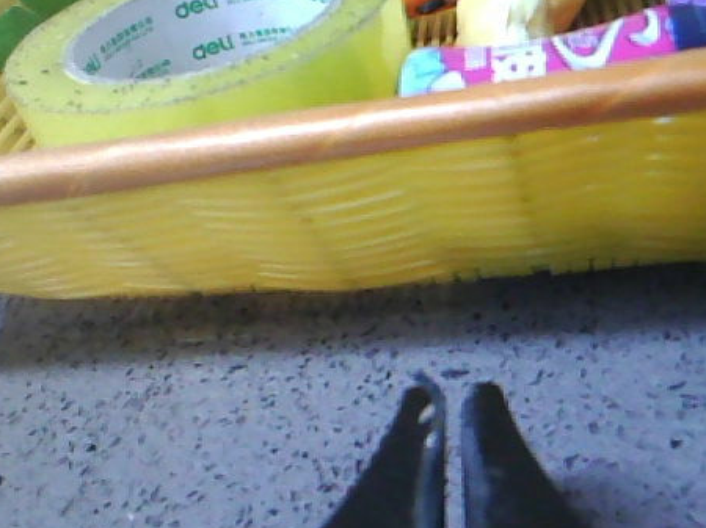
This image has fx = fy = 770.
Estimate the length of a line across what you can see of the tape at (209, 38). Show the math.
Physical size ≈ 11.2 cm
Edges: (3, 70), (403, 8)
Size in pixels = √((403 - 3)² + (70 - 8)²) = 405 px
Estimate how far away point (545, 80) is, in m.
0.120
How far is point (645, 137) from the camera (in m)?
0.126
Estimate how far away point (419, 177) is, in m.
0.140
